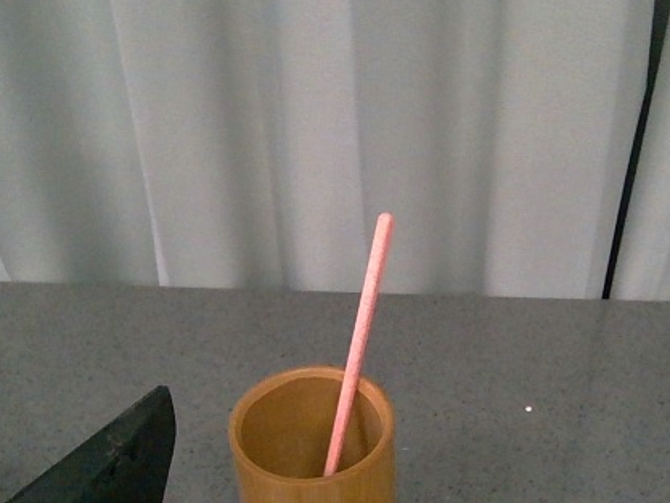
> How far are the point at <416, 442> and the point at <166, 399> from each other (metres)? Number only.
0.400
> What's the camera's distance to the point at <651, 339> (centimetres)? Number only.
56.1
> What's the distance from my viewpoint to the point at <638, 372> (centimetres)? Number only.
52.4
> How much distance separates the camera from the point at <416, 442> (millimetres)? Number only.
470
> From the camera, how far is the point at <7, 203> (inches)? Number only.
25.7
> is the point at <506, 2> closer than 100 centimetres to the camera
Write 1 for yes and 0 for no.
1
